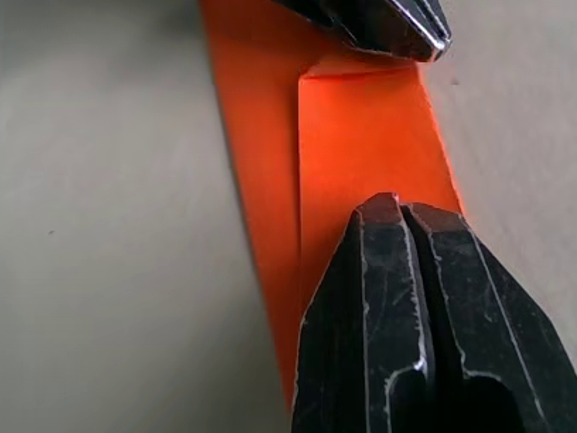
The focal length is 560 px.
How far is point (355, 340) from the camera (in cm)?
6.2
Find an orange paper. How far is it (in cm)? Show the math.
Location: (328, 123)
Opposite edges: (240, 186), (441, 140)
Apparent size = sqrt((441 - 240)**2 + (186 - 140)**2) = 206 px
Physical size ~ 4.3 cm
Depth = focal length * physical size / apparent size = 560 * 4.3 / 206 = 11.7 cm
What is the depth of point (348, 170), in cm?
11.3
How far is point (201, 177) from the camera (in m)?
0.12
